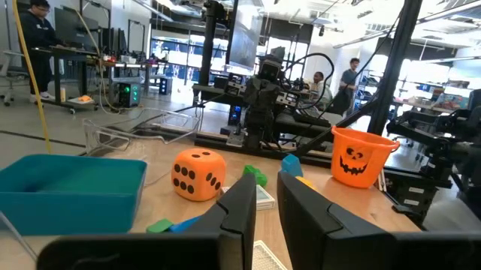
Q1. Gripper-to-blue box at pixel (71, 194) alignment offset, please. In meters, please.
A1. 0.229 meters left, 0.118 meters down

Q2. Should the TCP slide left or right to align with the die at pixel (199, 164)?
A2. left

Q3. Range to the die at pixel (199, 164) in meters?
A3. about 0.441 meters

Q4. If the hand keeps moving straight where it points, how far until the fingertips are level with the blue box at pixel (71, 194) in meters?
A4. about 0.167 meters

